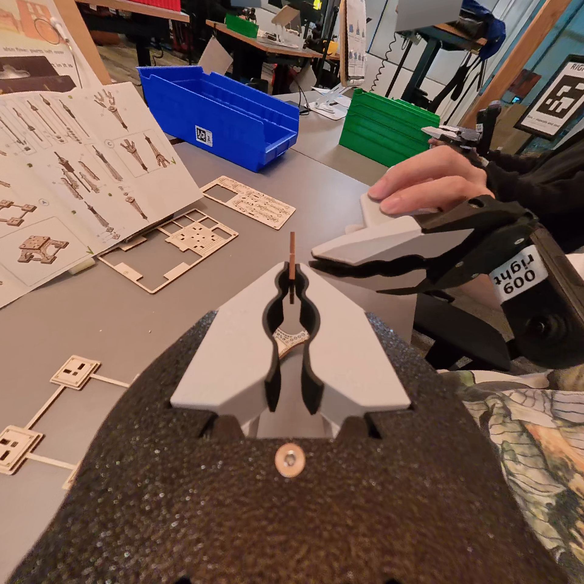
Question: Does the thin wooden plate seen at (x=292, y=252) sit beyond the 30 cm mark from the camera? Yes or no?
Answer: no

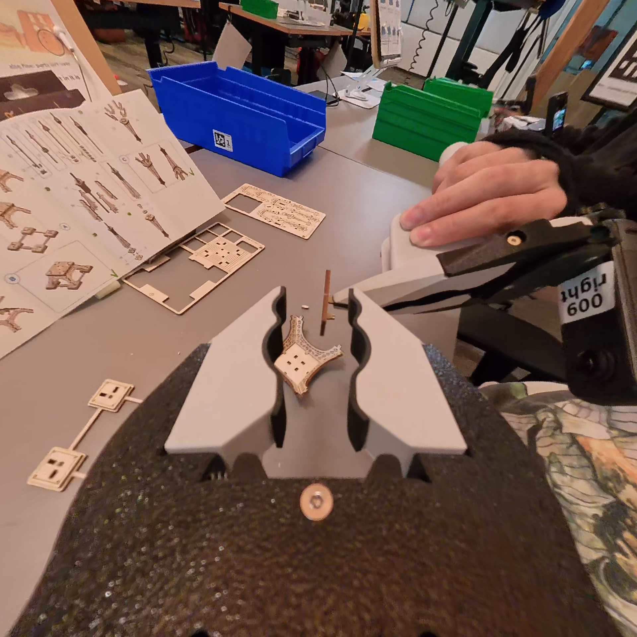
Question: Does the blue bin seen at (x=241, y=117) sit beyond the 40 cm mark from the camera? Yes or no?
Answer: yes

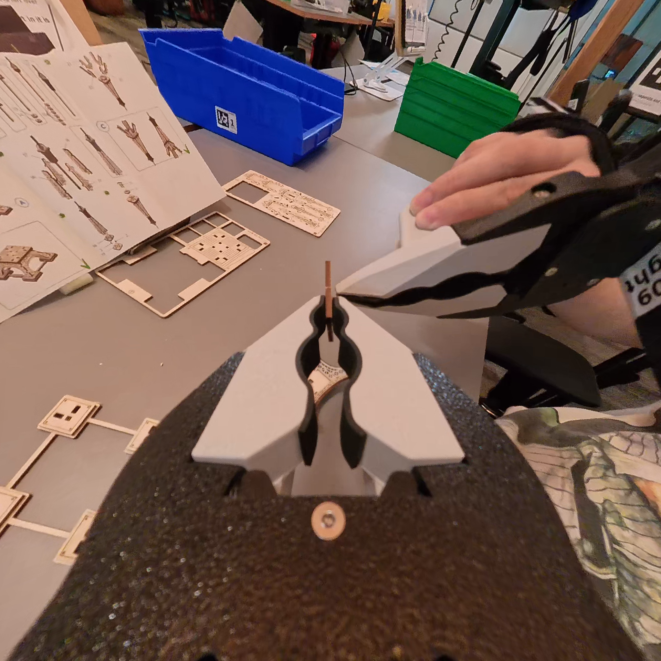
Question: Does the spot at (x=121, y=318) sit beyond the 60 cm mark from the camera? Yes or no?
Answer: no

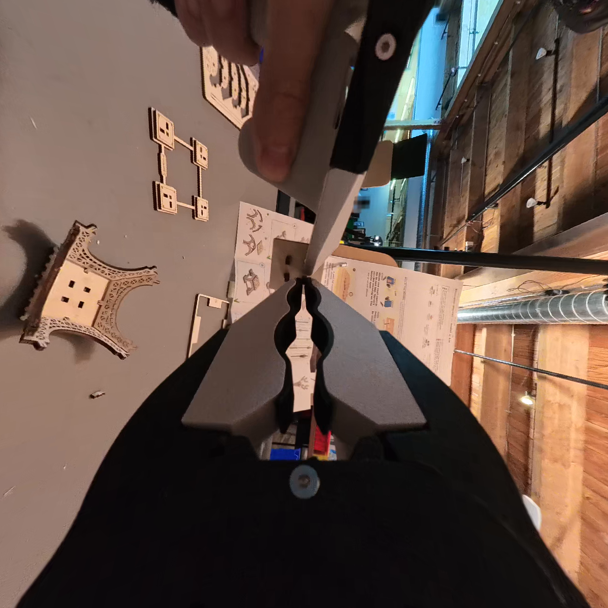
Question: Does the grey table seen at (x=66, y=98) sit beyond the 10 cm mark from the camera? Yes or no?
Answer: yes

